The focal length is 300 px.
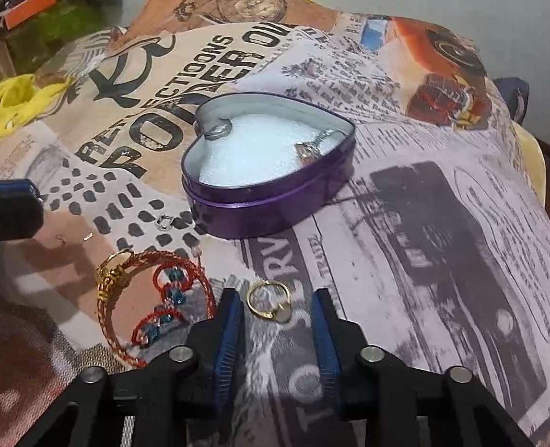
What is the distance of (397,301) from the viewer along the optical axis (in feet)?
0.400

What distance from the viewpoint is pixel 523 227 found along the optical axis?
0.153 m

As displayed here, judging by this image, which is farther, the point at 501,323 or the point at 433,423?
the point at 501,323

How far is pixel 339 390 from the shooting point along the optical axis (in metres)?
0.068

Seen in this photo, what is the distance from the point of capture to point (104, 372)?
6.5 centimetres

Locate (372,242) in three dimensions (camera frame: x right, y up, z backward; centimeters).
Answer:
(5.0, -1.0, -14.4)

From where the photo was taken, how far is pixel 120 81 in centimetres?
23.3

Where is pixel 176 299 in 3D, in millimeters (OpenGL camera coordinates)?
(-44, -34, -124)

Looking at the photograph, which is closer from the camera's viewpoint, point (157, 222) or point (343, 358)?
point (343, 358)

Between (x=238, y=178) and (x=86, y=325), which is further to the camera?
(x=238, y=178)

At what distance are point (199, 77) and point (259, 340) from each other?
23.3cm

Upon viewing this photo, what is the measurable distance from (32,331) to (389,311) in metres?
0.167

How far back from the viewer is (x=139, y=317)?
0.117m

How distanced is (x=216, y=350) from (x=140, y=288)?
2.57 inches

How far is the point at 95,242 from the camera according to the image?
0.139 m

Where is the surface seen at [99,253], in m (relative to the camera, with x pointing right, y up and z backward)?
(-0.093, -0.016, -0.137)

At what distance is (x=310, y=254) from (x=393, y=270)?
1.62 inches

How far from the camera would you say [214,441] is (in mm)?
86

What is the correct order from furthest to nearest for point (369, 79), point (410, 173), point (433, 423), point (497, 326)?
point (369, 79), point (410, 173), point (497, 326), point (433, 423)

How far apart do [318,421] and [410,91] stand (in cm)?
29.7

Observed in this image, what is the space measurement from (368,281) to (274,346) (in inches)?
2.04

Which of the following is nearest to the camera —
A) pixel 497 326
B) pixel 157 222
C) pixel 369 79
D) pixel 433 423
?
pixel 433 423

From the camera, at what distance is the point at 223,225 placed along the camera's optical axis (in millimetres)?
142
